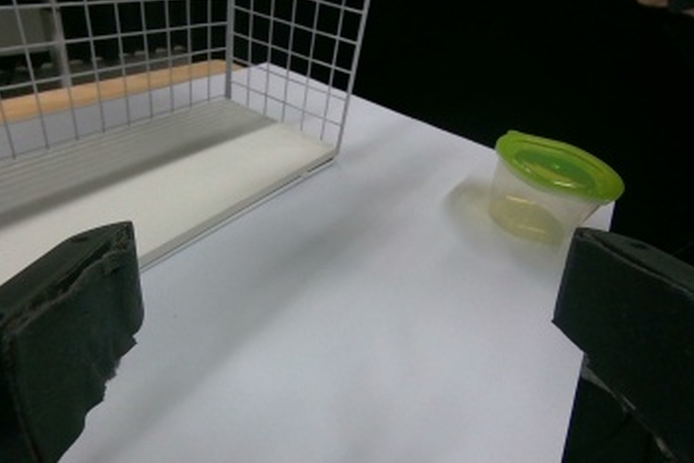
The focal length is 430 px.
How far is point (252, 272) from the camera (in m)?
0.29
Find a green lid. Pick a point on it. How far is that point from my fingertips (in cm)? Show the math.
Where the fingertips would meet: pixel (345, 254), depth ≈ 11.4 cm
Green lid: pixel (548, 186), depth ≈ 33.5 cm
Ahead = object depth − fingertip depth = 33.5 − 11.4 = 22.1 cm
Right of the fingertips ≈ 17.9 cm
Down from the fingertips ≈ -3.8 cm
Distance = √(ahead² + right² + down²) = √(22.1² + 17.9² + (-3.8)²) = 28.7 cm
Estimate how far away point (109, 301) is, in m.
0.08
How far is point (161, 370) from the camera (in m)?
0.22
